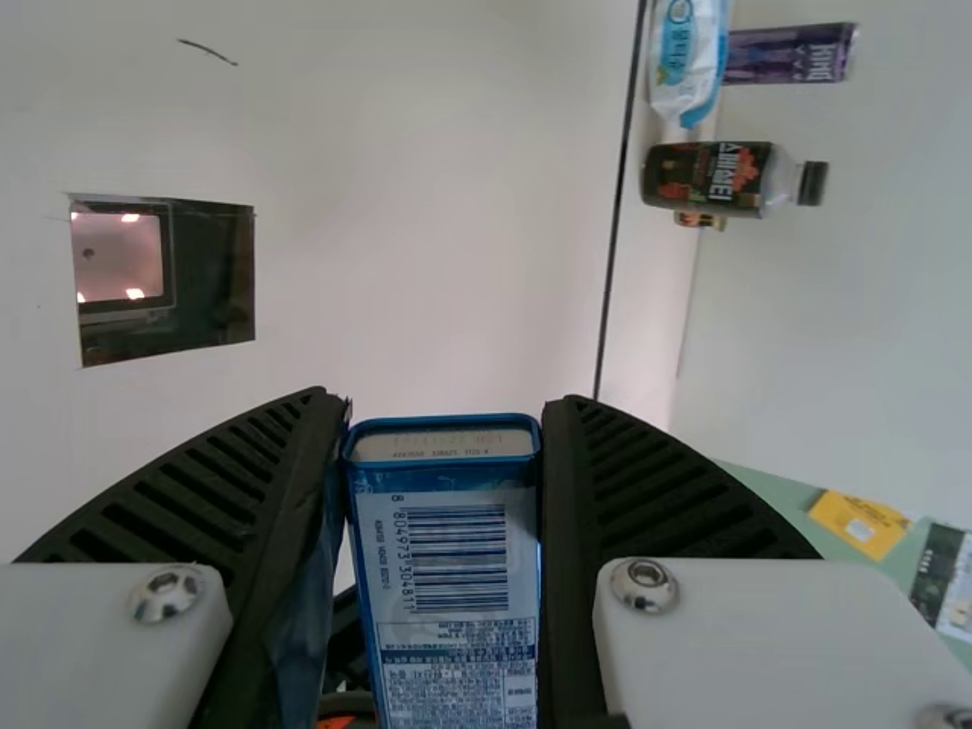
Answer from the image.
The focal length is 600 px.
I'm curious how wide the printed barcode near (457, 542) is. [centimetres] Tell me briefly. Answer: To grasp the printed barcode near (457, 542), the gripper must open about 1.8 cm.
Checking: how far is the printed barcode near (457, 542) from my camera right now? [centimetres] Tell me briefly. Answer: The z-distance from the camera to the printed barcode near (457, 542) is 11.2 cm.
